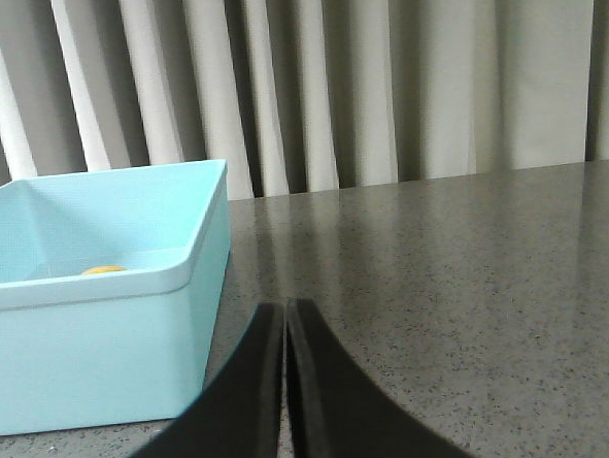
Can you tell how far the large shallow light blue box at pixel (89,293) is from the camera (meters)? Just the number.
0.271
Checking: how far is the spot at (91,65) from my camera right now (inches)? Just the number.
27.7
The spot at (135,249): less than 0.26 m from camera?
No
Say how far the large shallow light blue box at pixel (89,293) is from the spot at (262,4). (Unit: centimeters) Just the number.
53.9
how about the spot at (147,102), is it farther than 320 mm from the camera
Yes
